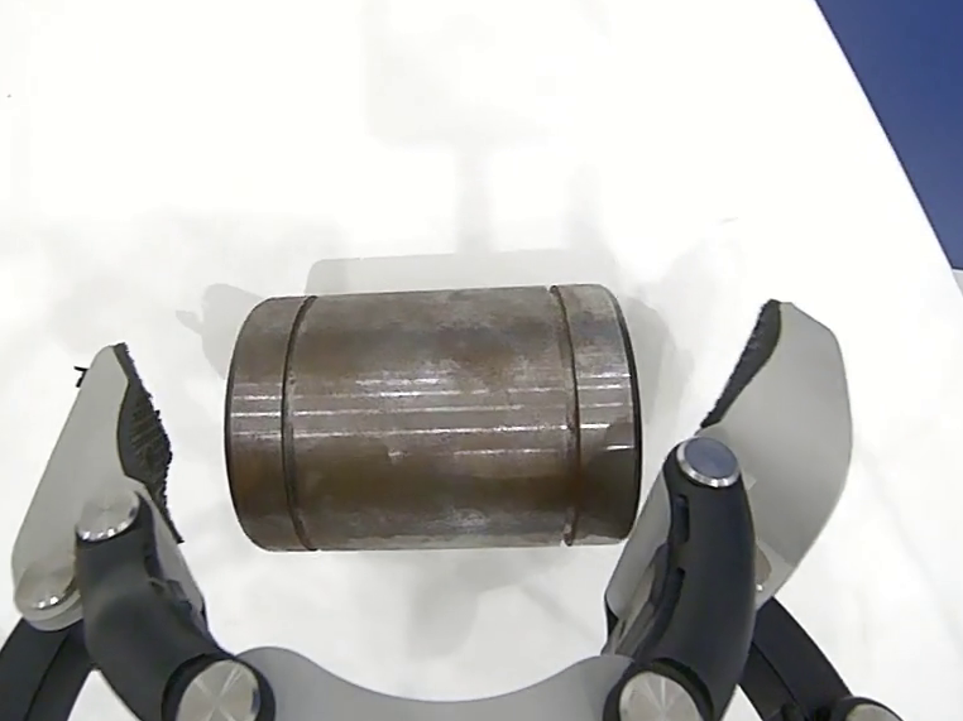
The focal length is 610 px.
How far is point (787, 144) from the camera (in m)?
0.141
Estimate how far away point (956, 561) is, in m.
0.157
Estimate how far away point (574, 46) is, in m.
0.140
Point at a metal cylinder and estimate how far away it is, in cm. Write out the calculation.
Position in the image: (402, 417)
Endpoints: (225, 428), (638, 411)
Apparent span = sqrt((638 - 225)^2 + (428 - 411)^2) = 413 px
Actual span: about 7.3 cm
Depth = focal length * actual span / apparent span = 610 * 7.3 / 413 = 10.8 cm
